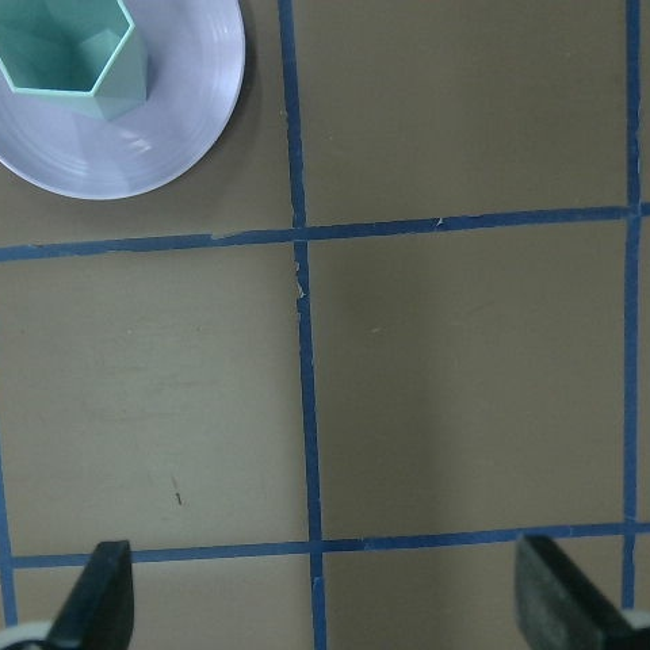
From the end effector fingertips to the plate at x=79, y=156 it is 14.5 inches.
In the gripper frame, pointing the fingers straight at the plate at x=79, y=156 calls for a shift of 5.9 inches to the left and 5.7 inches up.
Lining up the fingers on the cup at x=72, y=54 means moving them 6.1 inches to the left and 8.5 inches up.
